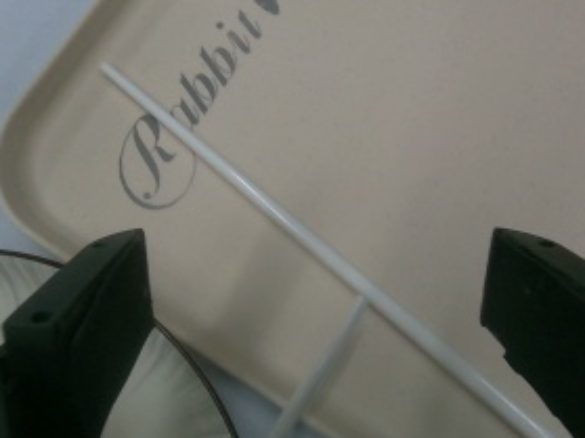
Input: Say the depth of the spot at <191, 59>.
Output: approximately 17.4 cm
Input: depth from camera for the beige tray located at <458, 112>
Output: approximately 17.4 cm
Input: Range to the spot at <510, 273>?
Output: approximately 9.1 cm
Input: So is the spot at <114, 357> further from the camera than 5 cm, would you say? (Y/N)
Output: Y
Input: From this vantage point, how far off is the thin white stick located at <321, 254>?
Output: approximately 16.0 cm
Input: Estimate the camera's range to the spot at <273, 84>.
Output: approximately 17.3 cm
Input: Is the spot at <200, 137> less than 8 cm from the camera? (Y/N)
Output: N
